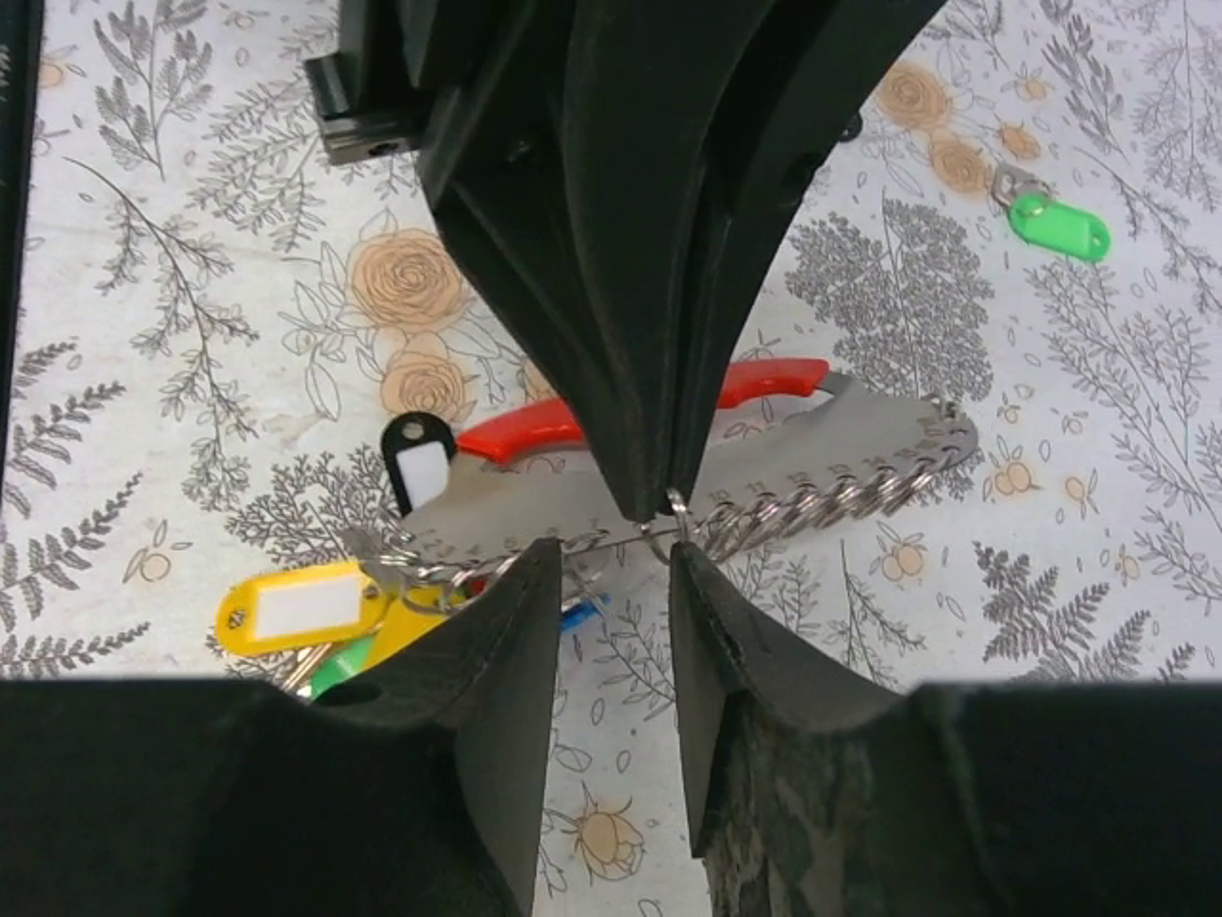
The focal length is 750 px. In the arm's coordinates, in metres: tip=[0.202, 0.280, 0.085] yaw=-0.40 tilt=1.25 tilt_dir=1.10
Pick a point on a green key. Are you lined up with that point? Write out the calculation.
Green key: at (1056, 226)
Where the gripper would land if lowered vertically: (589, 590)
Gap right in the picture ≈ 0.203 m
Gap up in the picture ≈ 0.172 m
Picture right, in the arm's axes = (cos(yaw), sin(yaw)) = (cos(-0.40), sin(-0.40)) = (0.921, -0.389)
Picture up, in the arm's axes = (-sin(yaw), cos(yaw)) = (0.389, 0.921)
Move = gap right × picture right + gap up × picture up = 0.203 × (0.921, -0.389) + 0.172 × (0.389, 0.921) = (0.254, 0.079) m
New position = tip + move = (0.202, 0.280) + (0.254, 0.079) = (0.456, 0.359) m
Distance to move = √(0.254² + 0.079²) = 0.266 m
Lined up (within 0.02 m)? 0.266 ≥ 0.02, so no
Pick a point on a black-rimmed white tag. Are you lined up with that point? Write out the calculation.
Black-rimmed white tag: at (417, 459)
Where the gripper would land if lowered vertically: (589, 590)
Gap right in the picture ≈ -0.046 m
Gap up in the picture ≈ 0.046 m
Picture right, in the arm's axes = (cos(yaw), sin(yaw)) = (cos(-0.40), sin(-0.40)) = (0.921, -0.389)
Picture up, in the arm's axes = (-sin(yaw), cos(yaw)) = (0.389, 0.921)
Move = gap right × picture right + gap up × picture up = -0.046 × (0.921, -0.389) + 0.046 × (0.389, 0.921) = (-0.024, 0.060) m
New position = tip + move = (0.202, 0.280) + (-0.024, 0.060) = (0.178, 0.340) m
Distance to move = √((-0.024)² + 0.060²) = 0.065 m
Lined up (within 0.02 m)? 0.065 ≥ 0.02, so no
